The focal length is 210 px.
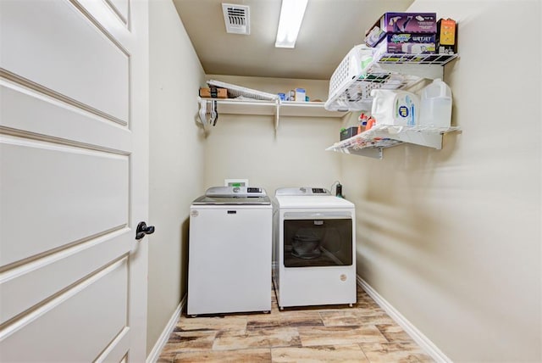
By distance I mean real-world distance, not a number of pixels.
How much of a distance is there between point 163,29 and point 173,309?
6.65 ft

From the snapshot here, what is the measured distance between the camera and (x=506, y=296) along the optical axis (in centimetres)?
100

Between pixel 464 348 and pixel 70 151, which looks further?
pixel 464 348

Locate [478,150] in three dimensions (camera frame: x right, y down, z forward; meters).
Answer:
(1.07, -0.16, 1.10)

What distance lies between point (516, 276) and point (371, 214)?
1.20 metres

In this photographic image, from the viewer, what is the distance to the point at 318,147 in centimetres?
280

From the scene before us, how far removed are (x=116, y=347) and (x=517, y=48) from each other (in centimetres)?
207

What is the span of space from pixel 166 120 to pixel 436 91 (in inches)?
67.9

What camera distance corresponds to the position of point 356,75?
1.41 m

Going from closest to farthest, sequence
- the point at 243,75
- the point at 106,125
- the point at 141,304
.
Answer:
1. the point at 106,125
2. the point at 141,304
3. the point at 243,75

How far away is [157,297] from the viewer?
4.54 ft

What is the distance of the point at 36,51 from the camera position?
495 mm

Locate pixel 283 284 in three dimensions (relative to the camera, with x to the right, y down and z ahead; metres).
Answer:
(0.11, 0.91, 1.89)

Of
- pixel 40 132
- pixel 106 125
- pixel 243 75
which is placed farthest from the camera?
pixel 243 75

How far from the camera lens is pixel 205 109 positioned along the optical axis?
227 centimetres

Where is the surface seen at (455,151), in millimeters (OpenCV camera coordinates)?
(1062, -173, 1228)

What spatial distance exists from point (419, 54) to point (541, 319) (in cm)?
132

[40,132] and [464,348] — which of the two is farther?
[464,348]

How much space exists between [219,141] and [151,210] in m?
1.56

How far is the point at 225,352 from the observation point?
144 centimetres

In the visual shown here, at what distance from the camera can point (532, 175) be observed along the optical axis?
89cm

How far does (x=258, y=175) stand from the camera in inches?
107

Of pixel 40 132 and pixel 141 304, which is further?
pixel 141 304
